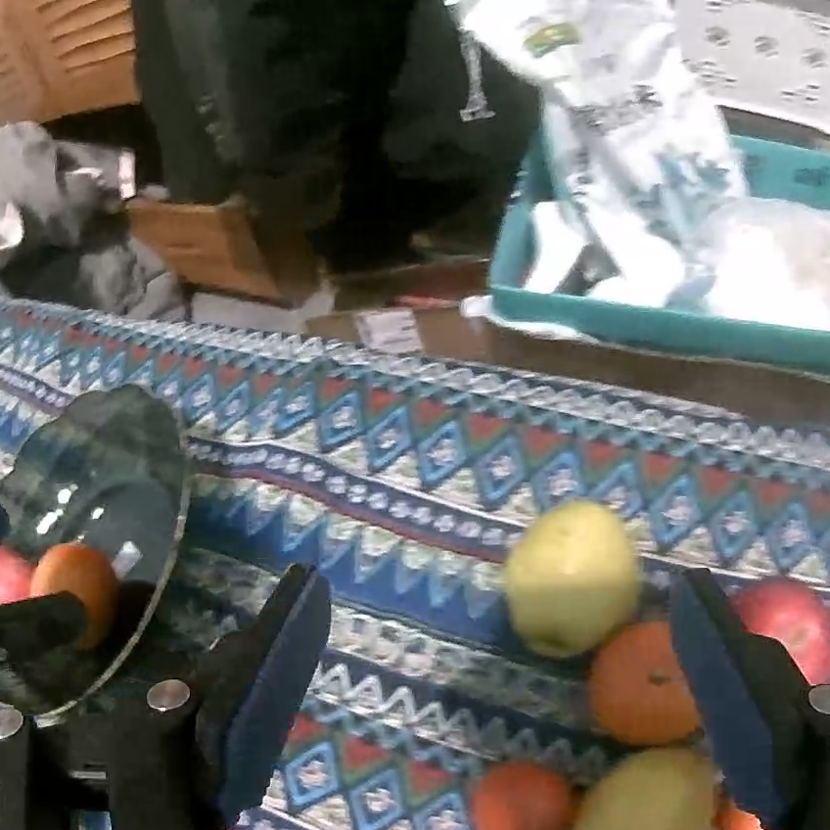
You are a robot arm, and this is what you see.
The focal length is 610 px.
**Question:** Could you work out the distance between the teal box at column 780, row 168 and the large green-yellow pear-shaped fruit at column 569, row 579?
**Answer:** 533 millimetres

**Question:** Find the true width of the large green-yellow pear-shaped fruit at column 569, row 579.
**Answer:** 68 millimetres

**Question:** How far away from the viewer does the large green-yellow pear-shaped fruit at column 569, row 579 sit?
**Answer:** 277 millimetres

